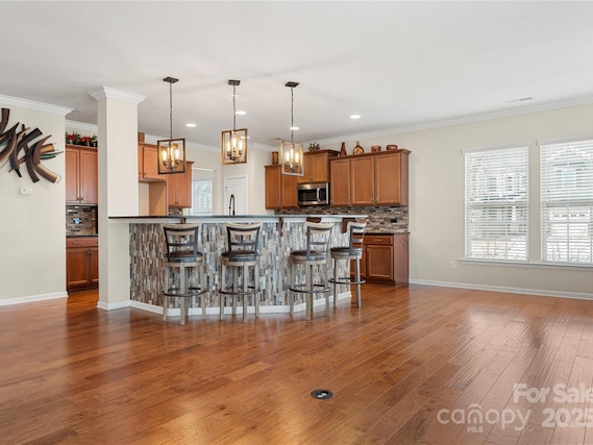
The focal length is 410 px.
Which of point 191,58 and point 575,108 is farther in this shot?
point 575,108

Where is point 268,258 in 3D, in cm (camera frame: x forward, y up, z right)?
(482, -43, -33)

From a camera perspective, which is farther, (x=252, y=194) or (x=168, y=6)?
(x=252, y=194)

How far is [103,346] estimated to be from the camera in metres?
3.57

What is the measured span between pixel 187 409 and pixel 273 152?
7350 mm

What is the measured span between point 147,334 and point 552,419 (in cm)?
330

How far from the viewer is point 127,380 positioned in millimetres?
2792

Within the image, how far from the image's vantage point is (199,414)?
231 cm

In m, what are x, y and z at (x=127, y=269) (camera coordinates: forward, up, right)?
(5.27, -0.60, -2.18)

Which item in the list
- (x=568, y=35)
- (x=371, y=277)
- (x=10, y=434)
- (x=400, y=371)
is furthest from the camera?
(x=371, y=277)

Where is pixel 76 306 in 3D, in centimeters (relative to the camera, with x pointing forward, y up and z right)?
(523, -108, -282)

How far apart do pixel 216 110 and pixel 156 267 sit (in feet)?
8.41

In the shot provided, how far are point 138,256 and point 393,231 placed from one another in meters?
4.36

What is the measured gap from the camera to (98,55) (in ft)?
13.1

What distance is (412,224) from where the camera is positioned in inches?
288

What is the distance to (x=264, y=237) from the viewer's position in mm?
4802

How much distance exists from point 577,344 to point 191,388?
3272 millimetres

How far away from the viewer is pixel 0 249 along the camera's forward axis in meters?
5.27

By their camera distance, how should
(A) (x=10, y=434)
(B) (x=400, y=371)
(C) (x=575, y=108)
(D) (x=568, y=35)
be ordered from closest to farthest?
(A) (x=10, y=434) → (B) (x=400, y=371) → (D) (x=568, y=35) → (C) (x=575, y=108)

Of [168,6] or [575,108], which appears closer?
[168,6]

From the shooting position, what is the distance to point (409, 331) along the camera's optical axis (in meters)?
4.03

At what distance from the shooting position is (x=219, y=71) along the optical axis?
449 centimetres

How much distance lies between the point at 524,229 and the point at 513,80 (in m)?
2.36
